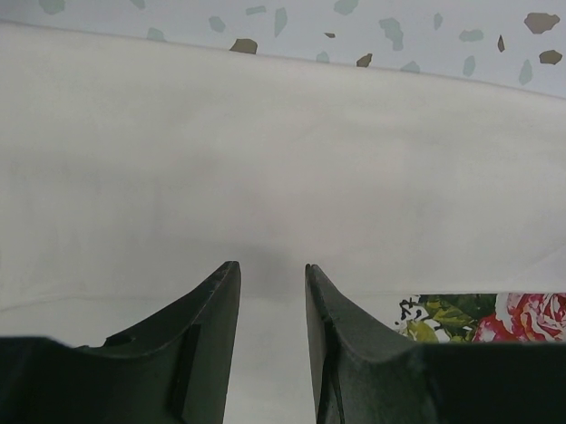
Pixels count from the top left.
<question>What distance is the point at (188, 257) from the camera at?
a) 32cm b) 12cm c) 51cm d) 19cm</question>
<answer>d)</answer>
<question>How far away from the viewer does the point at (157, 78) sit?
a) 68cm b) 36cm c) 19cm d) 10cm</question>
<answer>c)</answer>
<question>In the actual world, the point at (361, 168) is how far from the point at (217, 86)?
a) 3cm b) 5cm c) 9cm d) 16cm</question>
<answer>c)</answer>
<question>How far does the camera sit from the point at (202, 286)?
a) 5cm b) 11cm</question>
<answer>b)</answer>
<question>Estimate how far the point at (202, 286) lies from the point at (188, 257) in the physical scene.
a) 17cm b) 4cm c) 34cm d) 9cm</question>
<answer>d)</answer>
<question>How far are the point at (354, 32) and the point at (157, 78) from each other?
a) 43cm b) 22cm c) 11cm d) 5cm</question>
<answer>c)</answer>
